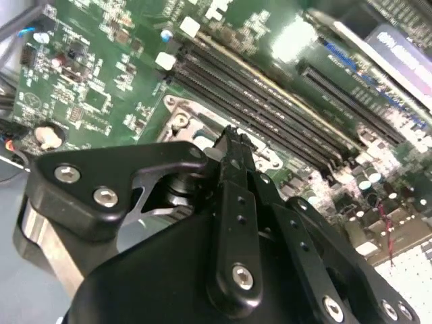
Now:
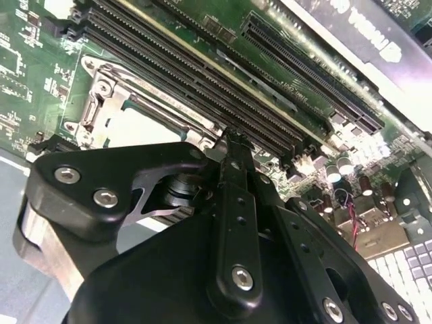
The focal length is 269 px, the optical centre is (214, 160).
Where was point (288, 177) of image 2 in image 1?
[330, 186]
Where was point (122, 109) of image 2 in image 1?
[193, 137]
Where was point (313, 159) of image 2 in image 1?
[352, 169]
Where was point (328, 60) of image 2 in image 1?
[403, 95]
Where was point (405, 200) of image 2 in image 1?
[422, 201]
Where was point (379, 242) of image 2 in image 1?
[406, 237]
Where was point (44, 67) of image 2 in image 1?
[128, 106]
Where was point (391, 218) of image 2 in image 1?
[413, 216]
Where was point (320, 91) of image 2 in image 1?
[358, 116]
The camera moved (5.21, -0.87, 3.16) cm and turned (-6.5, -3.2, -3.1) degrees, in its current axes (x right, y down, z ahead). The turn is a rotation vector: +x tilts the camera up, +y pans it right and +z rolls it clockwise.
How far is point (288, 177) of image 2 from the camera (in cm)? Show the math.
In image 1: (330, 186)
Lens distortion: small
Without the rotation = (330, 186) rotated by (6.5, 3.2, 3.1) degrees = (347, 162)
Shift in x = 347 − 288 = 59 px
Pixels from centre = 347 − 214 = 133 px
Depth = (focal length × move right − pixels from centre × move ahead) ÷ shift = (269 × 5.21 − 133 × 3.16) ÷ 59 = (1401.49 − 420.28) ÷ 59 = 981.21 ÷ 59 = 16.6 cm
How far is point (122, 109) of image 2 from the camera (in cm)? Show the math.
In image 1: (193, 137)
Lens distortion: small
Without the rotation = (193, 137) rotated by (6.5, 3.2, 3.1) degrees = (210, 105)
Shift in x = 210 − 122 = 88 px
Pixels from centre = 210 − 214 = -4 px
Depth = (focal length × move right − pixels from centre × move ahead) ÷ shift = (269 × 5.21 − (-4) × 3.16) ÷ 88 = (1401.49 − (-12.64)) ÷ 88 = 1414.13 ÷ 88 = 16.1 cm
